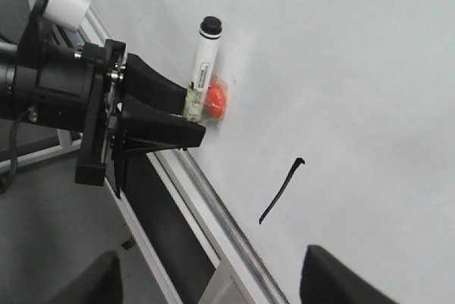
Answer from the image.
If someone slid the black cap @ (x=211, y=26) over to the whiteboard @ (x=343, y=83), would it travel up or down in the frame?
Down
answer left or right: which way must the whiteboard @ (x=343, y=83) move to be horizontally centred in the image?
Left
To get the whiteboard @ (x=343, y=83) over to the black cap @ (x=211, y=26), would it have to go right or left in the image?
Left
